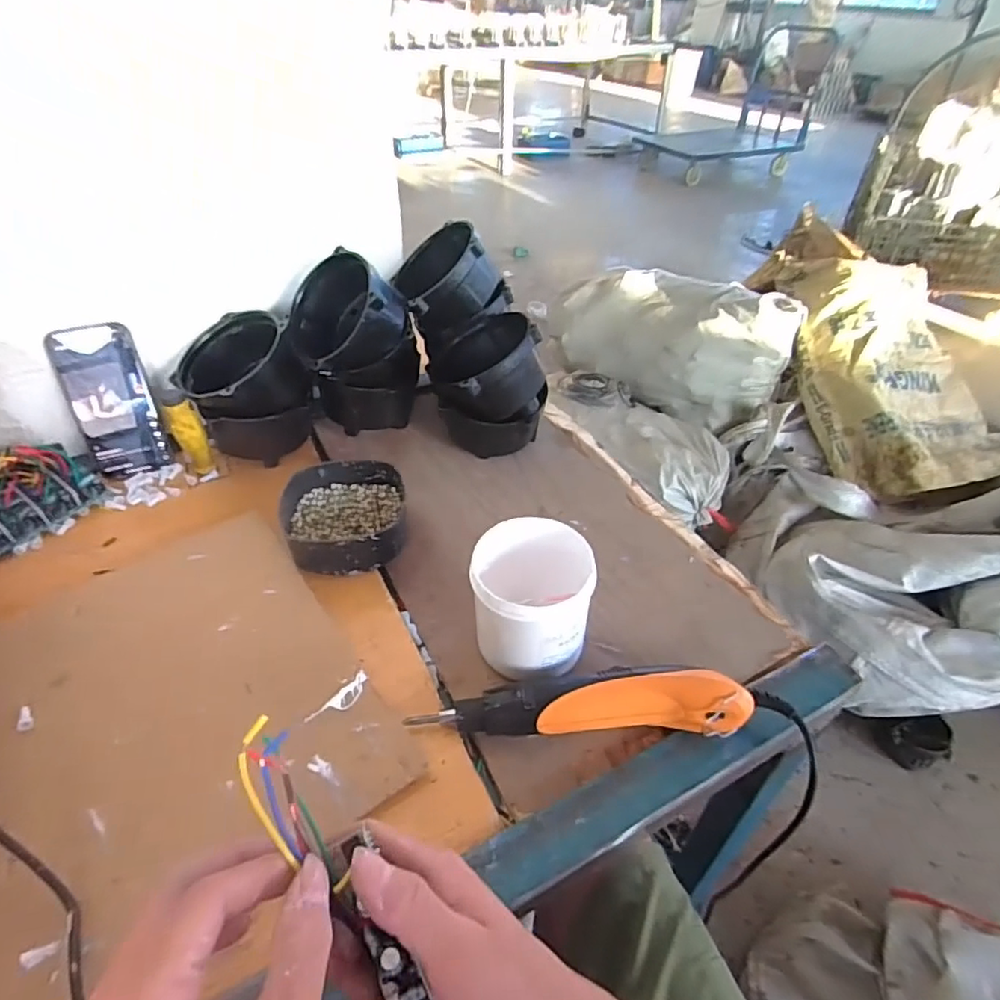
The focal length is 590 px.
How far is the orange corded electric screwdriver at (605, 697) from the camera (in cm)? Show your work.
Edges: (408, 718), (751, 718)
Real size parallel to the image plane ≈ 25.9 cm
Apparent size = 751 - 408 = 343 px
Distance from the camera = focal length * real size / apparent size = 590 * 25.9 / 343 = 44.6 cm
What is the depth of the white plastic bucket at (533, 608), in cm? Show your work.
Edges: (532, 517), (532, 677)
Real size parallel to the image plane ≈ 12.8 cm
Apparent size = 677 - 517 = 160 px
Distance from the camera = focal length * real size / apparent size = 590 * 12.8 / 160 = 47.2 cm
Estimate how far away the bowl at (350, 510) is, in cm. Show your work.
Edges: (278, 517), (406, 517)
Real size parallel to the image plane ≈ 12.7 cm
Apparent size = 406 - 278 = 128 px
Distance from the camera = focal length * real size / apparent size = 590 * 12.7 / 128 = 58.5 cm
